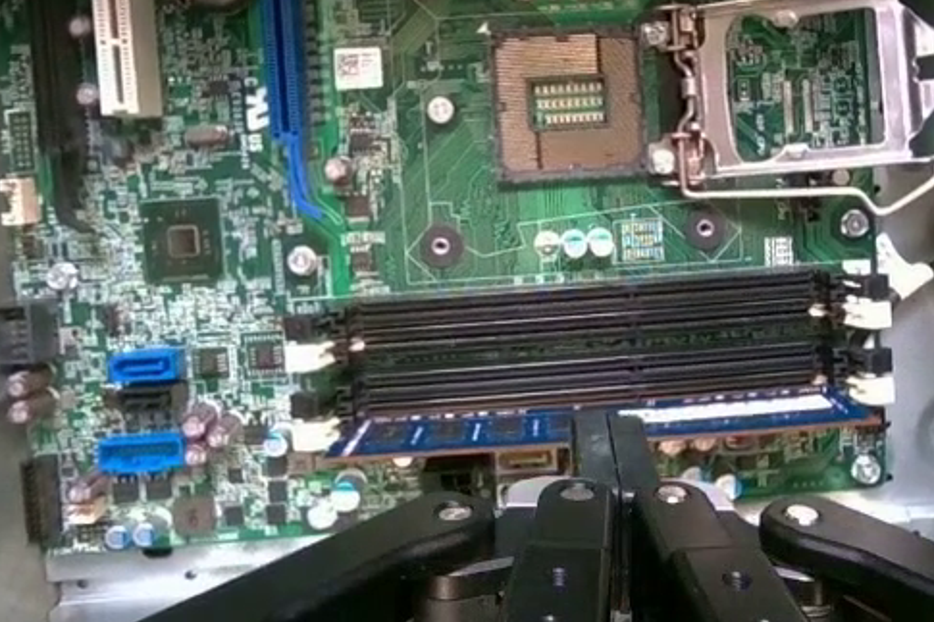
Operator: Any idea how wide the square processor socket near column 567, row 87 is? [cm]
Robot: approximately 4.0 cm
